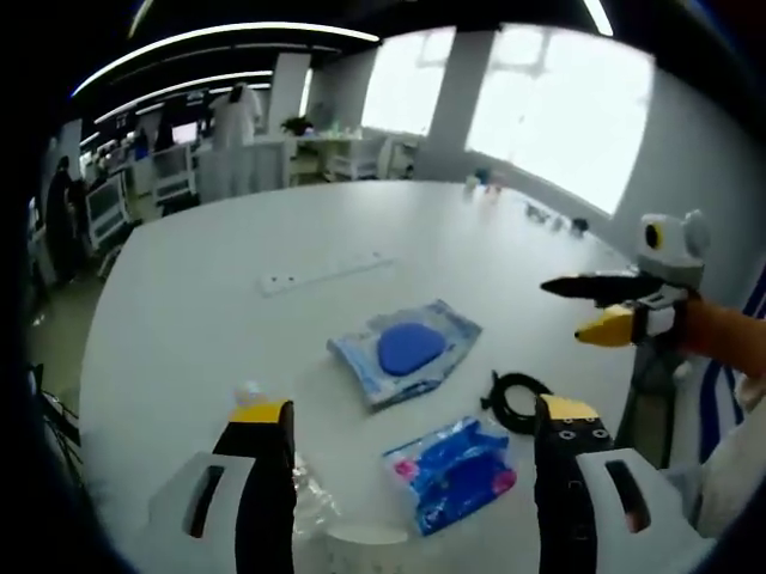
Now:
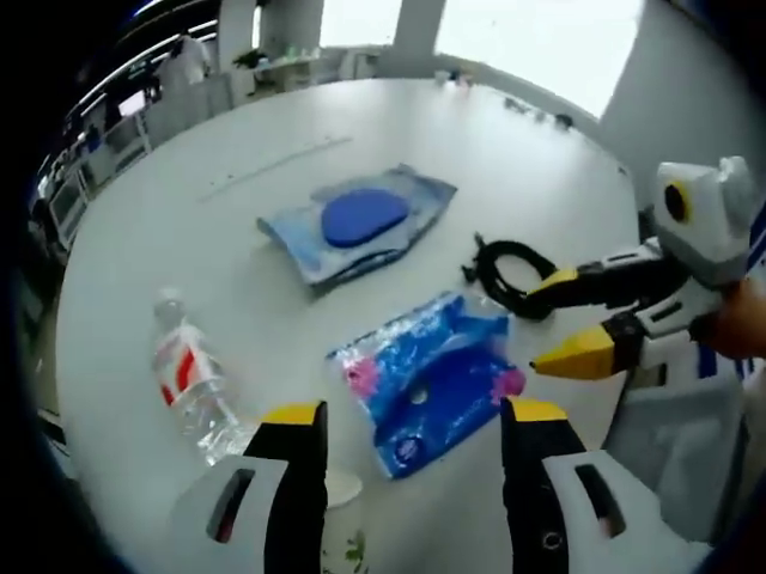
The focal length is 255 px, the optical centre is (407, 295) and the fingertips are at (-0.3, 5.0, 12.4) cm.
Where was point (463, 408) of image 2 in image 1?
[471, 493]
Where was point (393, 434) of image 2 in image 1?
[425, 506]
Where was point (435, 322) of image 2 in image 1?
[459, 435]
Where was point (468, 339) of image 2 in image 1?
[480, 450]
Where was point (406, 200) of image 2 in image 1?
[442, 337]
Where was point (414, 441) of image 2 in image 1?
[438, 512]
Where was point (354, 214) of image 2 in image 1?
[404, 348]
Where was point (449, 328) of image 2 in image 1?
[468, 441]
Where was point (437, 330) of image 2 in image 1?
[460, 442]
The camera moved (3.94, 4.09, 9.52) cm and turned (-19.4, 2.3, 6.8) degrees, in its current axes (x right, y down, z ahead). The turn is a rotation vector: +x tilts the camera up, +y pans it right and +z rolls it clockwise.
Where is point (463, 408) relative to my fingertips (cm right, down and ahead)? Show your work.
In image 1: (471, 493)
Lens distortion: too large to triangulate
Depth ≈ 17.1 cm
Right of the camera ≈ 4.2 cm
Down from the camera ≈ 8.3 cm
Offset = (right, down, depth) - fingertips = (4.2, 8.3, 17.1) - (-0.3, 5.0, 12.4) = (4.5, 3.3, 4.7) cm
Is that point where the fingertips would close? no
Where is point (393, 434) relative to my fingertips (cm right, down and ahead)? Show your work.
In image 1: (425, 506)
Lens distortion: too large to triangulate
Depth ≈ 15.1 cm
Right of the camera ≈ -0.9 cm
Down from the camera ≈ 9.3 cm
Offset = (right, down, depth) - fingertips = (-0.9, 9.3, 15.1) - (-0.3, 5.0, 12.4) = (-0.6, 4.3, 2.7) cm
Is that point where the fingertips would close? no
